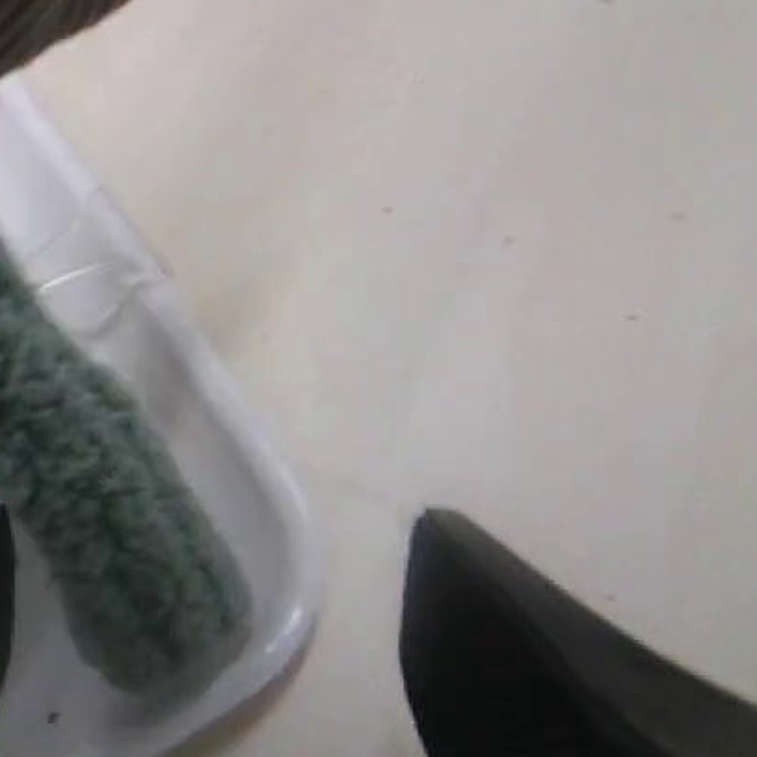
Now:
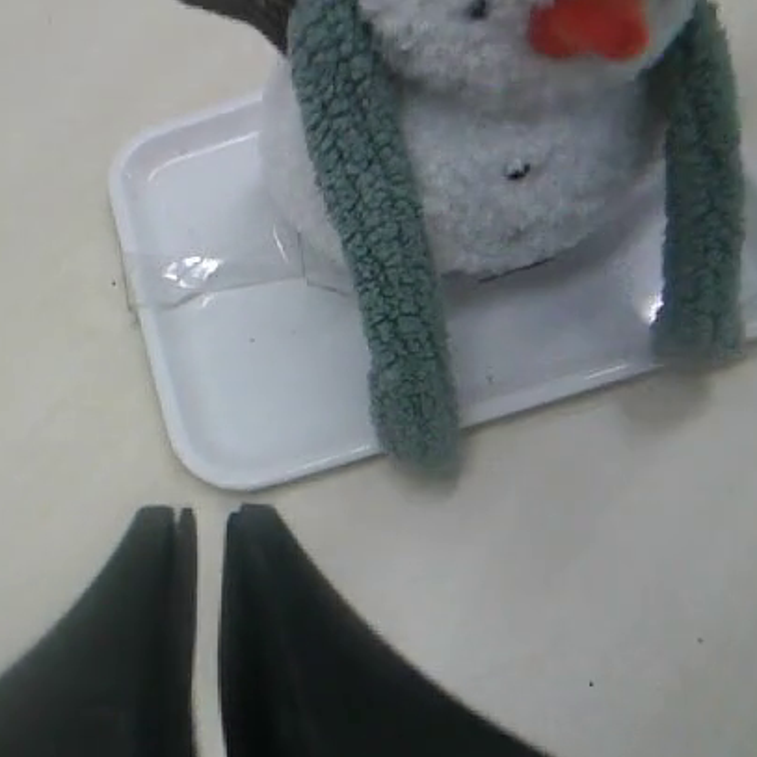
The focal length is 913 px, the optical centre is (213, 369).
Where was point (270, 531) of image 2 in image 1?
on the gripper
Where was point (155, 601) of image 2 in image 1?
on the gripper
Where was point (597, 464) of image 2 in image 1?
out of view
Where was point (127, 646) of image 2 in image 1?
on the gripper
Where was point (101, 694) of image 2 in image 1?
on the gripper
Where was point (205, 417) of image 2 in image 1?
out of view
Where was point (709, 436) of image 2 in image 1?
out of view
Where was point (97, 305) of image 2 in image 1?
out of view
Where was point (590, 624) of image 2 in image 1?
out of view
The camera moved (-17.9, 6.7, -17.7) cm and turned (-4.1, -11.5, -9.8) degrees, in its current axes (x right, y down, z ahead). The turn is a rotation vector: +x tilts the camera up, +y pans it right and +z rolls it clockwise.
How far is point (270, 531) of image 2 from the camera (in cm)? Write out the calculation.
Same point in image 1: it moves with the camera, so can't triangulate
Estimated depth: about 10.8 cm
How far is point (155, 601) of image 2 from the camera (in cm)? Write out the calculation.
Same point in image 1: it moves with the camera, so can't triangulate
Estimated depth: about 8.9 cm
